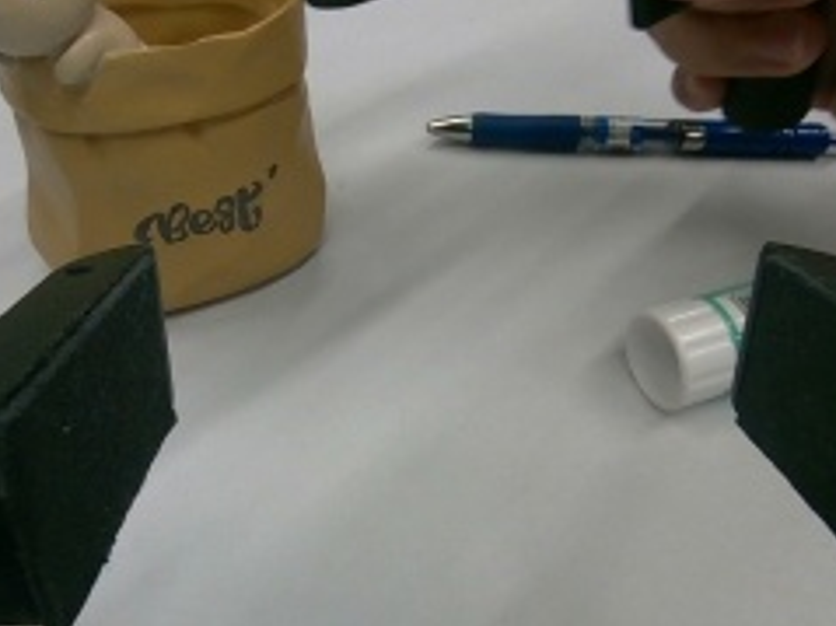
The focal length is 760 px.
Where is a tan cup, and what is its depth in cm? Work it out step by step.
Location: (173, 166)
Edges: (22, 143), (307, 109)
Apparent size = √((307 − 22)² + (143 − 109)²) = 287 px
Physical size ≈ 7.0 cm
Distance from the camera = focal length × physical size ÷ apparent size = 760 × 7.0 ÷ 287 = 18.5 cm
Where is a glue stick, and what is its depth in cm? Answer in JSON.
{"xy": [683, 337], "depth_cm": 17.6}
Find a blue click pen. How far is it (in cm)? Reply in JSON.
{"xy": [554, 134], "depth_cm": 26.7}
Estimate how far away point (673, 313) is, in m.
0.181
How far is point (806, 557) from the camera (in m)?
0.162
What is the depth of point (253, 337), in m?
0.211
